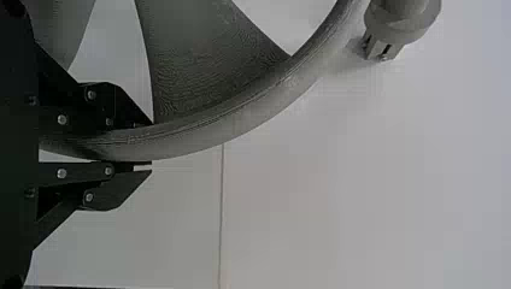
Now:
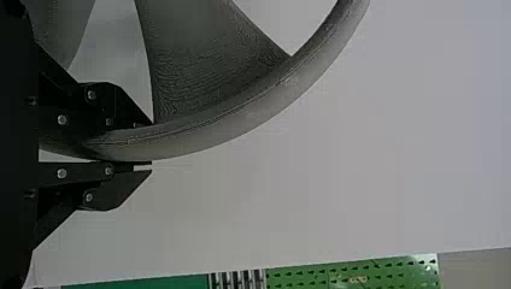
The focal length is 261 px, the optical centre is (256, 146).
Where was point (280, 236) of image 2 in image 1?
[488, 263]
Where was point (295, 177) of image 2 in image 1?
[499, 200]
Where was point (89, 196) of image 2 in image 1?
on the gripper
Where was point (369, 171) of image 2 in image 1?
out of view
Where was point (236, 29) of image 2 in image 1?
moved
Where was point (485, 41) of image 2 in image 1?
out of view
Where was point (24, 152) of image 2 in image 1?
on the gripper
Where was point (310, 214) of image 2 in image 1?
out of view
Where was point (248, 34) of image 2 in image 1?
moved
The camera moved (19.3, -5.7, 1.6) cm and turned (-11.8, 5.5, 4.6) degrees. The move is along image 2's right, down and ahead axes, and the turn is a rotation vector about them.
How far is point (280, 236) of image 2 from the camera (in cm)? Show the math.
Match in image 1: (488, 263)
Lens distortion: small
Without the rotation = (488, 263) rotated by (11.8, -5.5, -4.6) degrees = (441, 182)
Shift in x = 441 - 280 = 161 px
Pixels from centre = 441 - 256 = 185 px
Depth = (focal length * move right - pixels from centre * move ahead) / shift = (261 * 19.3 - 185 * 1.6) / 161 = (5037.3 - 296) / 161 = 4741.3 / 161 = 29.4 cm
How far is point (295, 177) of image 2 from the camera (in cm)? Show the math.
Match in image 1: (499, 200)
Lens distortion: small
Without the rotation = (499, 200) rotated by (11.8, -5.5, -4.6) degrees = (454, 127)
Shift in x = 454 - 295 = 159 px
Pixels from centre = 454 - 256 = 198 px
Depth = (focal length * move right - pixels from centre * move ahead) / shift = (261 * 19.3 - 198 * 1.6) / 159 = (5037.3 - 316.8) / 159 = 4720.5 / 159 = 29.7 cm
